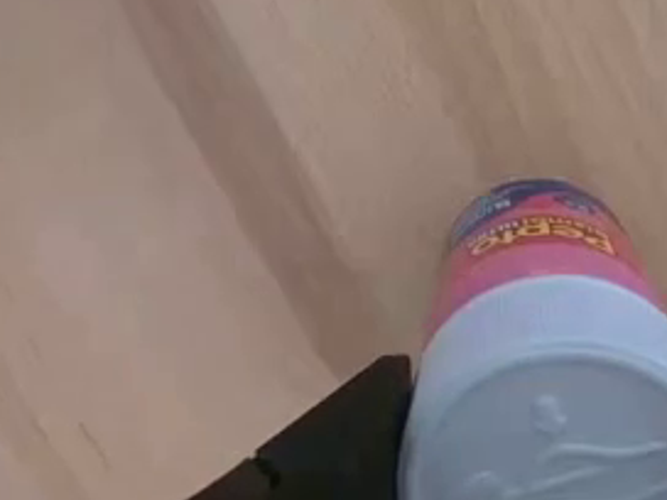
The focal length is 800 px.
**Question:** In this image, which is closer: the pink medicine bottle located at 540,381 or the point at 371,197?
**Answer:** The pink medicine bottle located at 540,381.

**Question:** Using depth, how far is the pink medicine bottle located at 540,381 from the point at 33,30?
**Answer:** 29.9 centimeters.

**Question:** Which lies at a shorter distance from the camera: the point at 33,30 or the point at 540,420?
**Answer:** The point at 540,420.

